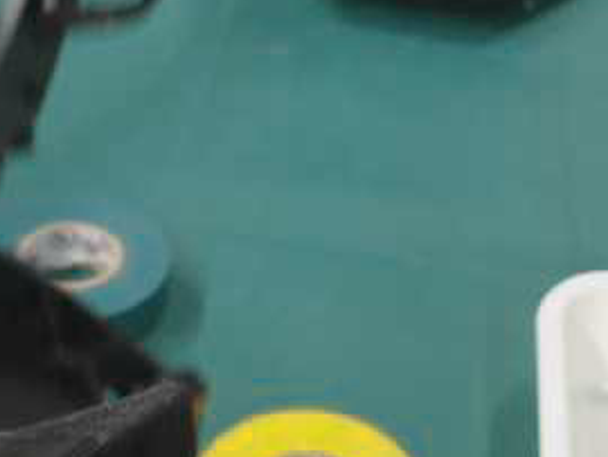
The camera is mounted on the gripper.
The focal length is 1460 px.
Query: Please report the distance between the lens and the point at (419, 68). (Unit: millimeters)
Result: about 683 millimeters
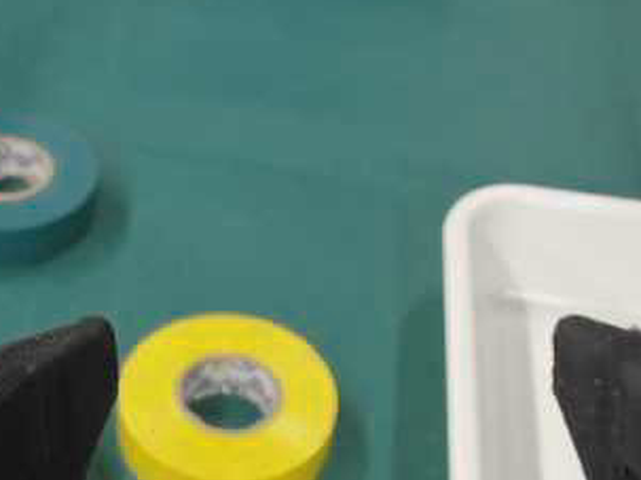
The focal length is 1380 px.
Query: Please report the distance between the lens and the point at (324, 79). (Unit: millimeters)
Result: about 622 millimeters
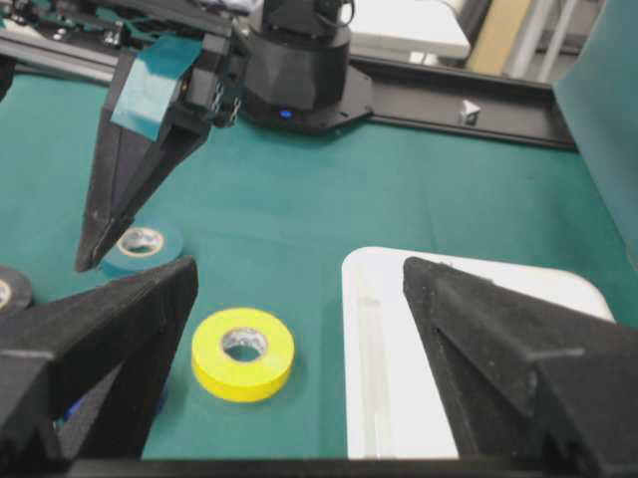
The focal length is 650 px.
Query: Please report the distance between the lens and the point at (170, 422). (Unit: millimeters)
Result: about 423 millimeters
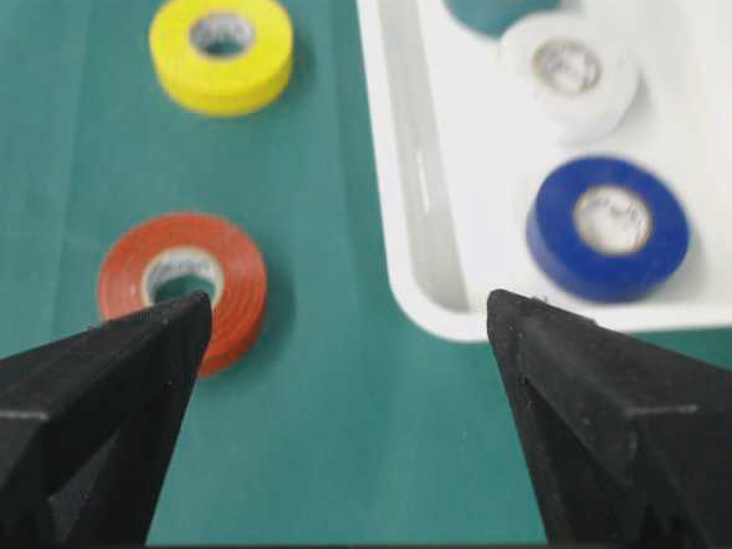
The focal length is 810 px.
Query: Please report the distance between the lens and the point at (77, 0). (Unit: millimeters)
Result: about 447 millimeters
